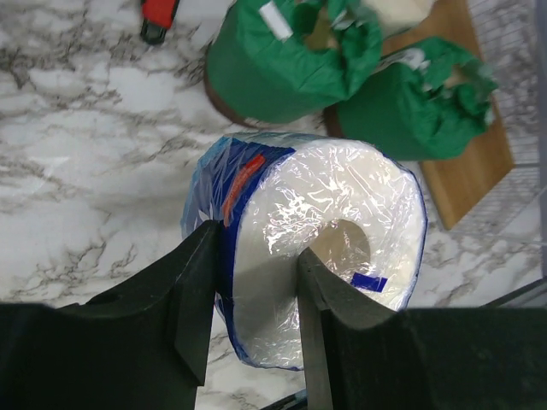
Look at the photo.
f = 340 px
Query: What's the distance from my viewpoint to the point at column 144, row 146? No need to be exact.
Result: 311 mm.
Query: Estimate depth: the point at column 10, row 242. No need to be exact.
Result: 271 mm.
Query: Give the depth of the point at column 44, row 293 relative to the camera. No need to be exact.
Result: 284 mm.
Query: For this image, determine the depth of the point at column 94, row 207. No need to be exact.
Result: 296 mm.
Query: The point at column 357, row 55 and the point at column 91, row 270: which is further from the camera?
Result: The point at column 91, row 270.
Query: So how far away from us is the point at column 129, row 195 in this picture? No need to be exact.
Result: 308 mm.
